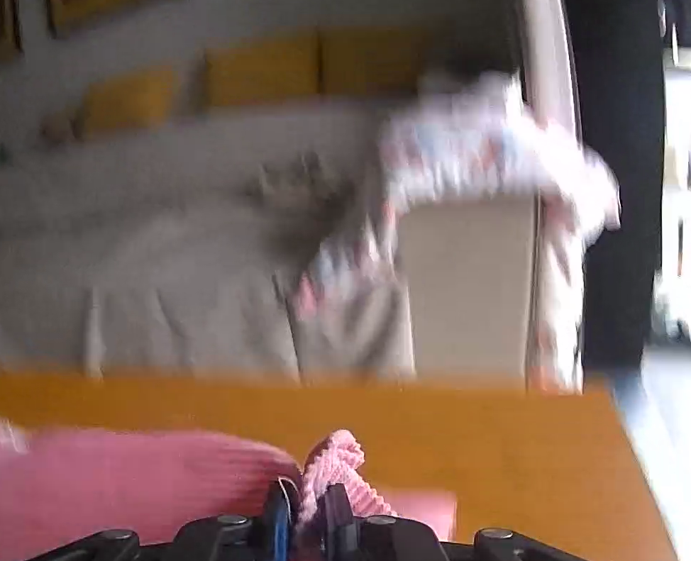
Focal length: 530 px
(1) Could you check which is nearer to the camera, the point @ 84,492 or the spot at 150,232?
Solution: the point @ 84,492
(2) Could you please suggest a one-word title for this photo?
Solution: Gripping
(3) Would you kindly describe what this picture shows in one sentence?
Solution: A gripper holds pink ribbed fabric over an orange-brown wooden table, with a grey sofa, yellow cushions and a patterned cloth draped over the sofa's arm in the blurry background.
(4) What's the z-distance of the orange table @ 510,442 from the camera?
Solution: roughly 0.298m
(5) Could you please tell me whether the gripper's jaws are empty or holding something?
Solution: Holding something
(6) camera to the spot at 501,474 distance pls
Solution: roughly 0.272m
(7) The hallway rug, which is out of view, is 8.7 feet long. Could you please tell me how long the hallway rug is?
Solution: 8.7 feet
